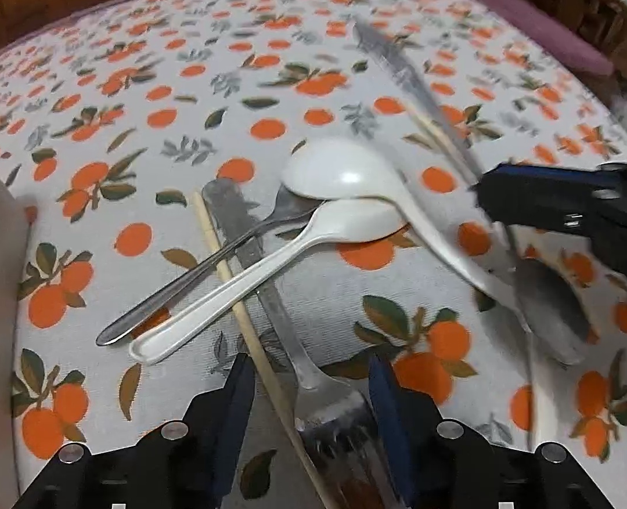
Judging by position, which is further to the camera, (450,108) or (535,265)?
(450,108)

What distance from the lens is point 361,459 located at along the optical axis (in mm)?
119

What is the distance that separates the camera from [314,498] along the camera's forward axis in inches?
4.34

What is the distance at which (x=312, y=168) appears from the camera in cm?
17.2

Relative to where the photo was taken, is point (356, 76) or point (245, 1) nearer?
point (356, 76)

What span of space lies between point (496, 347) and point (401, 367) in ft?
0.157

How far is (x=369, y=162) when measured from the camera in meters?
0.171

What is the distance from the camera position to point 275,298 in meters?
0.154

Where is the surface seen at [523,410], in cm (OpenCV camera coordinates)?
(9.4, 6.8, 12.8)

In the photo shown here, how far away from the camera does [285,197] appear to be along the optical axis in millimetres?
181

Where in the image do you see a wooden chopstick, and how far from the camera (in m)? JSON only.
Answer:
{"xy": [276, 384], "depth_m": 0.134}

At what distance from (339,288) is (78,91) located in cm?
30.1

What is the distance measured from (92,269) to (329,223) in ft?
0.400

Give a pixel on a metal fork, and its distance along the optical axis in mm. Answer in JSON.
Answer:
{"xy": [337, 425], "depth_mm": 125}

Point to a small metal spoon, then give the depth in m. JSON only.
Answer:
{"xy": [184, 280], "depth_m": 0.156}

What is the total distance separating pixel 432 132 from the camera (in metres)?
0.221

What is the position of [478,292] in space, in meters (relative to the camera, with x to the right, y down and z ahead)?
(0.080, 0.018, 0.159)

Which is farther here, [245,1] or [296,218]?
[245,1]

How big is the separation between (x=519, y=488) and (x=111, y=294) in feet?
0.572

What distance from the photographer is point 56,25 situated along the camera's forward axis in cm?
70.3
